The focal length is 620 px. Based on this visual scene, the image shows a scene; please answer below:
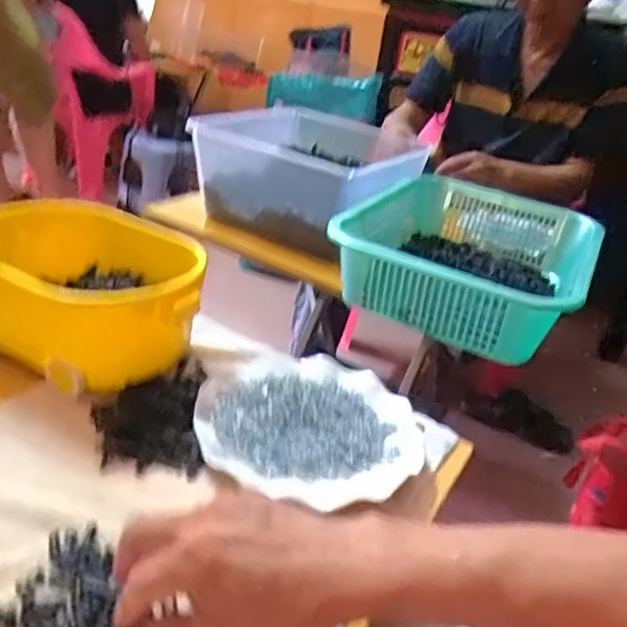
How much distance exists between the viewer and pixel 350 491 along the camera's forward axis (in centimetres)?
45.3

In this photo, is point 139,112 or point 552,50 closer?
point 552,50

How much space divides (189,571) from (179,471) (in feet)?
0.59

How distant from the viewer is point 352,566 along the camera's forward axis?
0.32 m

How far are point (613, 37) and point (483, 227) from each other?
2.552 feet

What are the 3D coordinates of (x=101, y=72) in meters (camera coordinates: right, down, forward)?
(-0.704, -0.799, 2.041)

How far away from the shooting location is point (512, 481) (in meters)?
1.48

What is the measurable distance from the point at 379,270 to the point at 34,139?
181.9 centimetres

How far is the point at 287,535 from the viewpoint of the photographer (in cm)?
32.3

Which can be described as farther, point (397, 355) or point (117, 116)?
point (117, 116)

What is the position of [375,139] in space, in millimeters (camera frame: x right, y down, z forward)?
(111, -311, 1102)

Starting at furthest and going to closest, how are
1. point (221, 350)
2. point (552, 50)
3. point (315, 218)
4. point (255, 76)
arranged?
point (255, 76), point (552, 50), point (315, 218), point (221, 350)

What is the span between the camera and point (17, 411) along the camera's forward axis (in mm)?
507

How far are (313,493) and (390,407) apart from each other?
13.0 cm

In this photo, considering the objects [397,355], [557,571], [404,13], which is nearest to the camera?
[557,571]

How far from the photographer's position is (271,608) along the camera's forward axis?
301 millimetres

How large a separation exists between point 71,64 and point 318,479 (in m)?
1.94

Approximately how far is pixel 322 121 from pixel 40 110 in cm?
134.7

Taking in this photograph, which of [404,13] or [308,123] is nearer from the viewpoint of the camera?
[308,123]

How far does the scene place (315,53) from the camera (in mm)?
2423

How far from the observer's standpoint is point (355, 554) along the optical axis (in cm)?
31.8

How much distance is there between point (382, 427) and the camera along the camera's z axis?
529mm

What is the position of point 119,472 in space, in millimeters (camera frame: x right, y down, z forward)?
(-144, 118, 456)
